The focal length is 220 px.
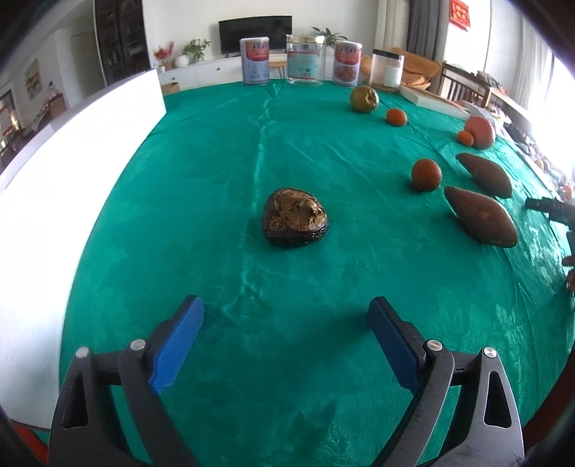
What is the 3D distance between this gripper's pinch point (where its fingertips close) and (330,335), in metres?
0.038

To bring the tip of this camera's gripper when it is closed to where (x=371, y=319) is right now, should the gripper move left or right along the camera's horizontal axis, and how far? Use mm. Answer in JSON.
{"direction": "right", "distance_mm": 46}

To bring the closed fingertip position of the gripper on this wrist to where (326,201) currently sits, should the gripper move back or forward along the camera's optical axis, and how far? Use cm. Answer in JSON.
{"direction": "forward", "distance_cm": 3.8}

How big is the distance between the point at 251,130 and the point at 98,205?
196 mm

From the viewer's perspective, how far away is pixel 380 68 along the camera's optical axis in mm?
396

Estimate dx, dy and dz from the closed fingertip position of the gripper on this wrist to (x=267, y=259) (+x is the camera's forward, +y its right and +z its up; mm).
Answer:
(6, -11, 22)

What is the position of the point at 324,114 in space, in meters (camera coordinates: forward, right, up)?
(0.287, 0.058, 0.181)

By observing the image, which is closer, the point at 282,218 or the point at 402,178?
the point at 282,218

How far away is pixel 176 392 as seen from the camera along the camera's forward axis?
84mm

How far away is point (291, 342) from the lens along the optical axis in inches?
4.13

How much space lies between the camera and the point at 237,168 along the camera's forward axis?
19.7cm

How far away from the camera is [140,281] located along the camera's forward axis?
124 millimetres

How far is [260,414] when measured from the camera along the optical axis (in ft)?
0.266

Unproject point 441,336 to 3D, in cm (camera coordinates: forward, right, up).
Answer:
(10.0, 9.5, -5.9)

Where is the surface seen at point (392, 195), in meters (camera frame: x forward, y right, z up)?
(0.175, 0.093, 0.037)

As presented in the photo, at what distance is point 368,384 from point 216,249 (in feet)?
0.397

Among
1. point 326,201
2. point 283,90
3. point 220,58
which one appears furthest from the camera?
point 220,58

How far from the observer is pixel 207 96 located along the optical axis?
0.371m

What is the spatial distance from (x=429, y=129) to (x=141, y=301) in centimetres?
44.7

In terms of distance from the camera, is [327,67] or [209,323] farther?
[327,67]

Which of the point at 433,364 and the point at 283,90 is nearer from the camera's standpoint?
the point at 433,364

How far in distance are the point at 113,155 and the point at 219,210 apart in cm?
16.4

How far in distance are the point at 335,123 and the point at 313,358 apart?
278mm

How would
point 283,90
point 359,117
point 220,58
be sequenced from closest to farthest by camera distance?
point 359,117 → point 283,90 → point 220,58

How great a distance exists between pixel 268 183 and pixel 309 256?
77mm

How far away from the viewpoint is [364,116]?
0.959 ft

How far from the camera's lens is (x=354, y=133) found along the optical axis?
0.820 ft
